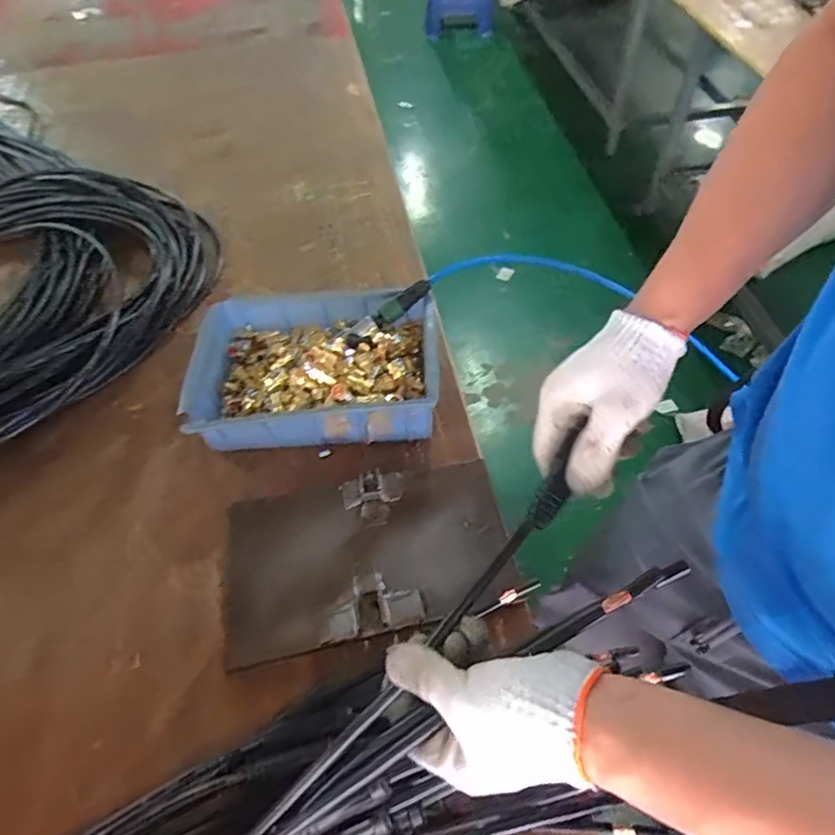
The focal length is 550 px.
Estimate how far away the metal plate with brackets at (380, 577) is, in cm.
58.8
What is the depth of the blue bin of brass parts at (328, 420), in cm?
70.7
